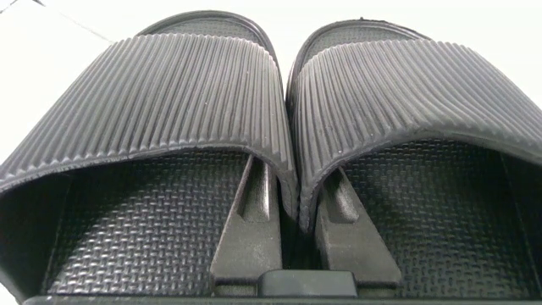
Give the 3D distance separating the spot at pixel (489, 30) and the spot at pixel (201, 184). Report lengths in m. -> 0.376 metres
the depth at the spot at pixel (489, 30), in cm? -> 31.1 centimetres
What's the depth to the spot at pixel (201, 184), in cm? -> 10.6 centimetres
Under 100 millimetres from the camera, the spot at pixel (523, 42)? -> No
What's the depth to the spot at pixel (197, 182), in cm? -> 10.6 centimetres
